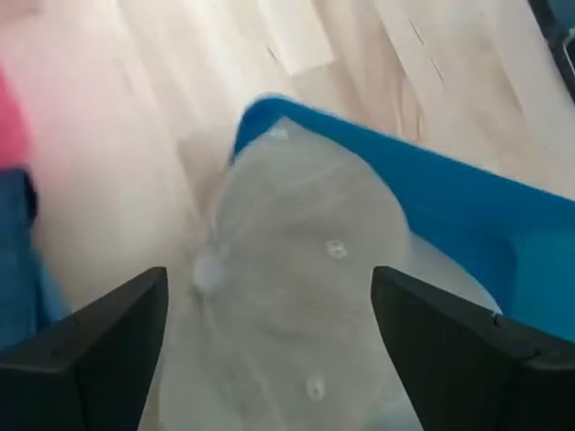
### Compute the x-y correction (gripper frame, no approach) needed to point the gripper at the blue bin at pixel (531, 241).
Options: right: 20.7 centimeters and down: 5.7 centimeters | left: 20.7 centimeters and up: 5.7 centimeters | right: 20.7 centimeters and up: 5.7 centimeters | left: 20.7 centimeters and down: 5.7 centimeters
right: 20.7 centimeters and down: 5.7 centimeters

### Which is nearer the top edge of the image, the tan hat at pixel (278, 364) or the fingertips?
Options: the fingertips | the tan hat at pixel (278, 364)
the fingertips

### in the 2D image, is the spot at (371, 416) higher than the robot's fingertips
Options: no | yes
no

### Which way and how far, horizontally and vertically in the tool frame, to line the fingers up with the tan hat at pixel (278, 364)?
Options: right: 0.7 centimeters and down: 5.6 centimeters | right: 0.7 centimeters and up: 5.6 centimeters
right: 0.7 centimeters and down: 5.6 centimeters

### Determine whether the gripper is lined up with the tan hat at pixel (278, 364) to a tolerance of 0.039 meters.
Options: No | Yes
No

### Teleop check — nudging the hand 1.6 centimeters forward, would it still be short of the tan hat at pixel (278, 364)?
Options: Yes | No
Yes

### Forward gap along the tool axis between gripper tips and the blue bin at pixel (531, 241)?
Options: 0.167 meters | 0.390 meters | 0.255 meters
0.167 meters

